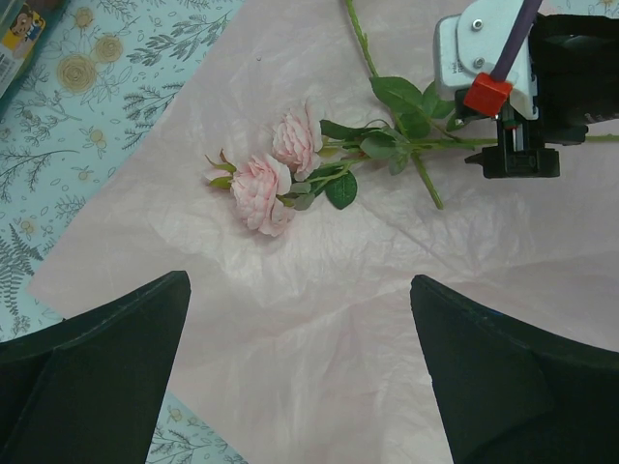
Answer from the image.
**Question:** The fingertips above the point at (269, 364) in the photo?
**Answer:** Yes.

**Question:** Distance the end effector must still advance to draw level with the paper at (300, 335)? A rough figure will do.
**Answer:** The paper at (300, 335) is 83 mm ahead.

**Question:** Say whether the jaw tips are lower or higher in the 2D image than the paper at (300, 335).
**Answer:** In the 2D image, the jaw tips appear higher than the paper at (300, 335).

